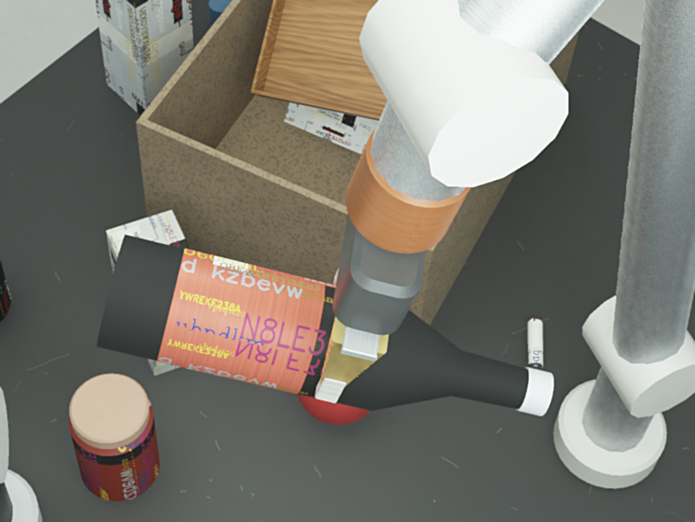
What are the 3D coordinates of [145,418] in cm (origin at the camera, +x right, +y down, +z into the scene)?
(-16.9, 13.2, 115.2)

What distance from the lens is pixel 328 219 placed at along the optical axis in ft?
4.048

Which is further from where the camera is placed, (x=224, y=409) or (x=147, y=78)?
(x=147, y=78)

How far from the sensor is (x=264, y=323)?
0.877 metres

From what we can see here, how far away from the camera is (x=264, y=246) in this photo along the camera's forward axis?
131.9 centimetres

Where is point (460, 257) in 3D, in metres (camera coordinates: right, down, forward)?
(0.112, -0.003, 1.360)

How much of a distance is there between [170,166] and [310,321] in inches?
17.73

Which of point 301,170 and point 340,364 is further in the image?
point 301,170

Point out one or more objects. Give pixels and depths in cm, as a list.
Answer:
- bottle (286, 334): 87.8 cm

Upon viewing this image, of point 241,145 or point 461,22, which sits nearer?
point 461,22

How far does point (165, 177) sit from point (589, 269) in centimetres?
43.8

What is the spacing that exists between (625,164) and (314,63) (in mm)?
363

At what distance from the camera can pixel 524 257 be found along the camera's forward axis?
55.36 inches

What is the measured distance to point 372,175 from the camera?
734mm

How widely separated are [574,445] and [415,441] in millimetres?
146

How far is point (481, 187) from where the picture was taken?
1.301m

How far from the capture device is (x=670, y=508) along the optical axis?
125.5cm

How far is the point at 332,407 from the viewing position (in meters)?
1.236
